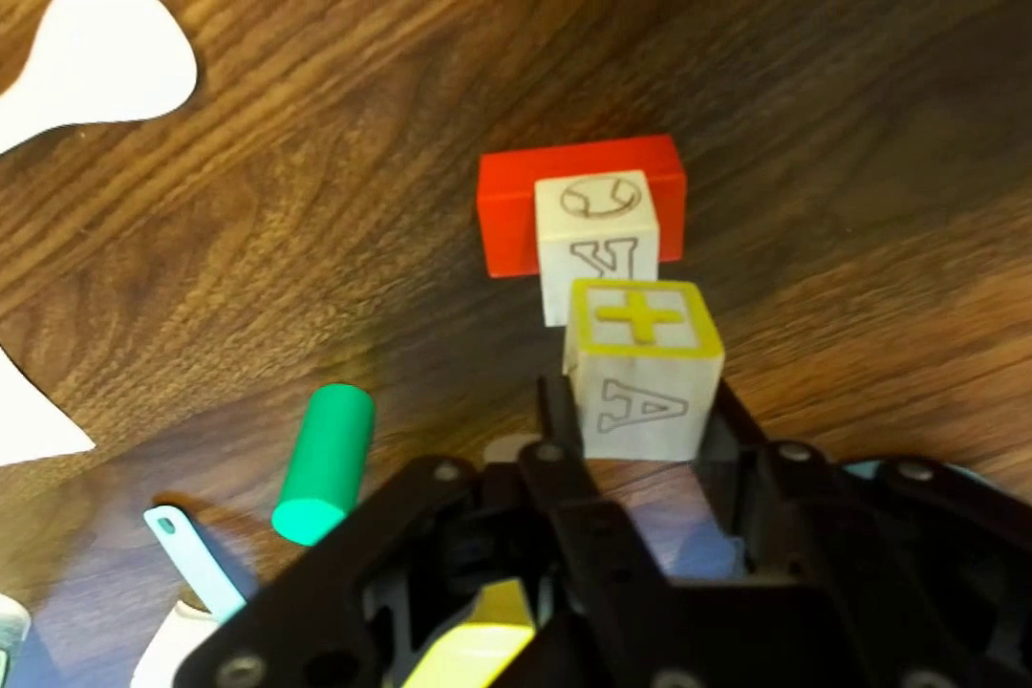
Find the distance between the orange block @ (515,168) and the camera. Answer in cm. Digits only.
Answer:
21.1
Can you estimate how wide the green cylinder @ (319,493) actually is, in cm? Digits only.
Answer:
2.7
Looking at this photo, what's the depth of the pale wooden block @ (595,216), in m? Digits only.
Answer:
0.178
